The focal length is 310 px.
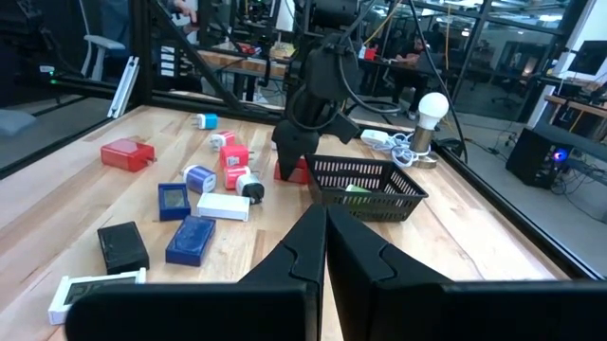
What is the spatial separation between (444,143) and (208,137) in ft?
1.854

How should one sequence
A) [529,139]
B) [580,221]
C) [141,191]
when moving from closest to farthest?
1. [141,191]
2. [580,221]
3. [529,139]

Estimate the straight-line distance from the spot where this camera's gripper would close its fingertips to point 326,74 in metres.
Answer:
0.287

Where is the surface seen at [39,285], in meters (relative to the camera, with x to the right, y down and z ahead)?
(-0.222, 0.096, 0.257)

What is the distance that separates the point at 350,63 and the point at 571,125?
3855mm

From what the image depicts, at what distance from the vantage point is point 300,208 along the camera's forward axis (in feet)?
1.430

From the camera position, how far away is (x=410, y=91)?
4.169 metres

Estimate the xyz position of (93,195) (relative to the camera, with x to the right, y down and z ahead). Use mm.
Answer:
(-260, 30, 380)

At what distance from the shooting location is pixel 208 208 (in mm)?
373

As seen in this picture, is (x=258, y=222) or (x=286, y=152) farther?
(x=286, y=152)

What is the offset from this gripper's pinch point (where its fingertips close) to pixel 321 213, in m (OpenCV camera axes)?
(-0.005, -0.005, -0.014)

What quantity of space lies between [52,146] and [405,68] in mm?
4058

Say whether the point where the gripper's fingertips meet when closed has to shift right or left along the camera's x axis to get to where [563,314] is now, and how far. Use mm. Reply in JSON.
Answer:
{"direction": "right", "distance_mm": 19}

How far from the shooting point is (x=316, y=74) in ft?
1.188

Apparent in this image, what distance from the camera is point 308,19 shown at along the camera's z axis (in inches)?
15.94

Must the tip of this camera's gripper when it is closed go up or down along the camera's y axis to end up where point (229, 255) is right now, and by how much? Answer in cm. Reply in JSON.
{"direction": "down", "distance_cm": 7.1}

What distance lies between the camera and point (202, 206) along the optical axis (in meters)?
0.373

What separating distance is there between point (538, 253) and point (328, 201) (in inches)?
12.30

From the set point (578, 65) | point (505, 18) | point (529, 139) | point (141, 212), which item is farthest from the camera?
point (505, 18)

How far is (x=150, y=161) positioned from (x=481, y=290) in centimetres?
50.9

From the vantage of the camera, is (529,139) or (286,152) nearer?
(286,152)

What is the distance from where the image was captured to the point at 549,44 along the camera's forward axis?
12.615 feet

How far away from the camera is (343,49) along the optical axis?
0.353m

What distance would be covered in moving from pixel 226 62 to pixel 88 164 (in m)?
1.472

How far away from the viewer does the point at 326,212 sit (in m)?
0.097

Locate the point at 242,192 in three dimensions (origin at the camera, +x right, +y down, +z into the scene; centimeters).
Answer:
(-8.2, 2.9, 41.9)

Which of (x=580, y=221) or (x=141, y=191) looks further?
(x=580, y=221)
